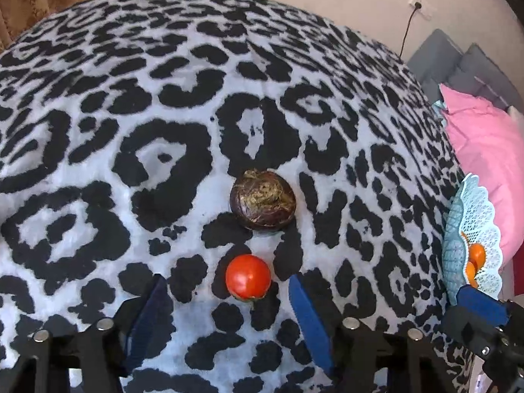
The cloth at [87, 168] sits 0.140 m from the camera.
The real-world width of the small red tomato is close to 0.026 m.
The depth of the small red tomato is 0.127 m.
